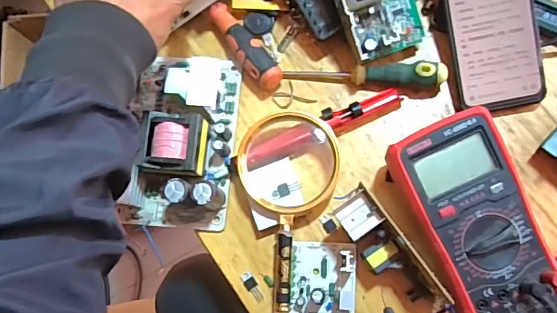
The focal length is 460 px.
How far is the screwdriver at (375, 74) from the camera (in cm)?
42.9
